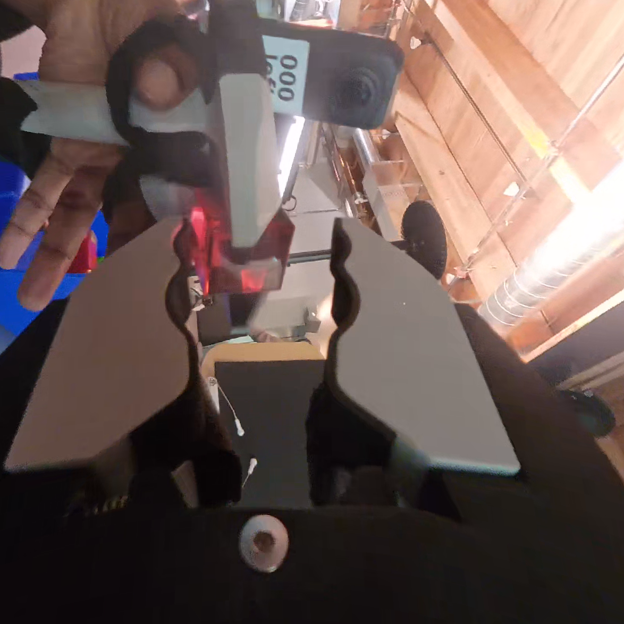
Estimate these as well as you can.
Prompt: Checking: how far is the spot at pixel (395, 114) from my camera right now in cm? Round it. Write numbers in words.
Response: four hundred sixty-four centimetres

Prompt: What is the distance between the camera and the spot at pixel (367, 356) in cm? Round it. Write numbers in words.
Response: eight centimetres

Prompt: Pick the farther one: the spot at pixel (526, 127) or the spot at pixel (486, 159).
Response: the spot at pixel (486, 159)

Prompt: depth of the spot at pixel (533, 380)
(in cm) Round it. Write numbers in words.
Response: eight centimetres

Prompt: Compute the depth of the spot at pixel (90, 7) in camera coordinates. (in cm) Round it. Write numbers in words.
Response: sixteen centimetres

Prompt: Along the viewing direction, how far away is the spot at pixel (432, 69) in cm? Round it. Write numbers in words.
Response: four hundred forty-eight centimetres

